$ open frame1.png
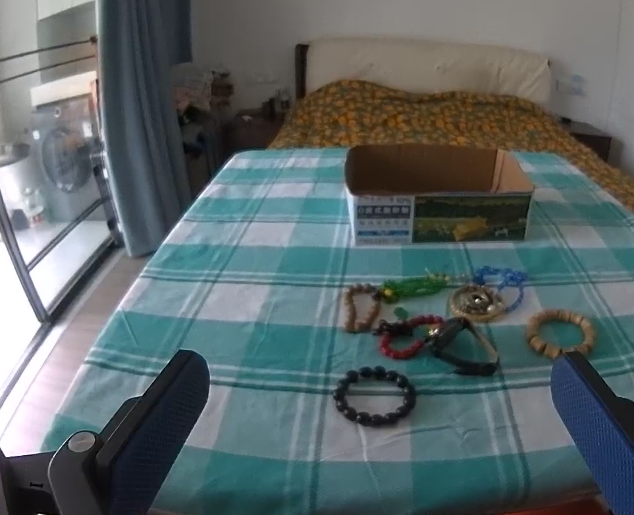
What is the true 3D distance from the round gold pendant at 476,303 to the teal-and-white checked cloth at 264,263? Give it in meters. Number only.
0.294
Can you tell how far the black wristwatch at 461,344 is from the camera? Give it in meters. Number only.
0.414
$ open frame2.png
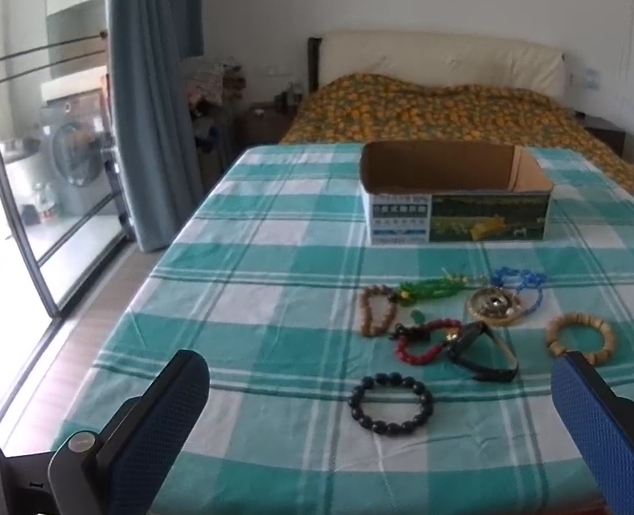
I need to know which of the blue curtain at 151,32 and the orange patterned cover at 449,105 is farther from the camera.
orange patterned cover
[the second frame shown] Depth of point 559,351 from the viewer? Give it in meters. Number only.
0.359
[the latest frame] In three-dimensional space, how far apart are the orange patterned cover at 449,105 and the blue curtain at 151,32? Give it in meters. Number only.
1.712
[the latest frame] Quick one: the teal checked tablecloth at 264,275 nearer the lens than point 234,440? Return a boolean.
false
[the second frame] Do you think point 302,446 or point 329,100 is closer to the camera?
point 302,446
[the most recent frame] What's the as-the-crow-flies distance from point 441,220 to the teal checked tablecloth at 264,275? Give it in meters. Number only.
0.258
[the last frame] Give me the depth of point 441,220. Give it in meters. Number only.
0.556
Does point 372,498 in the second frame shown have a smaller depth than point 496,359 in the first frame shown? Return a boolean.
true
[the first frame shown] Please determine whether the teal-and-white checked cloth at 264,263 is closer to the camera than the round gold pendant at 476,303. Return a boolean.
false
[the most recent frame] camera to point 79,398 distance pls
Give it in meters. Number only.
0.366
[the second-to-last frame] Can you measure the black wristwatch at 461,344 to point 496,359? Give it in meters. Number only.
0.045
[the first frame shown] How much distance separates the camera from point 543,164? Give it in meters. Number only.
0.885
